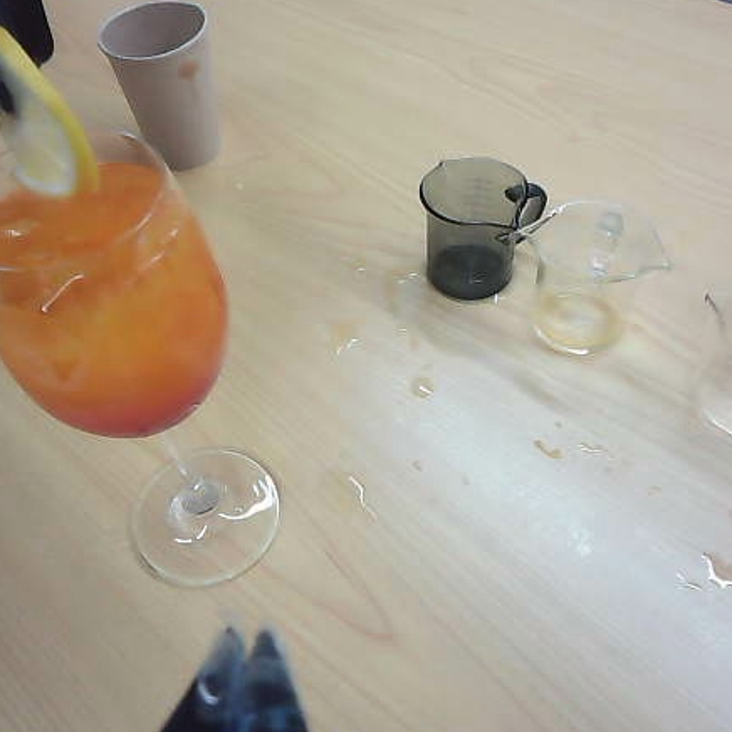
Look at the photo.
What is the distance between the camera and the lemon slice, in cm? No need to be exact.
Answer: about 23 centimetres
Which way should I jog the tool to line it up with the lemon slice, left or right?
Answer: left
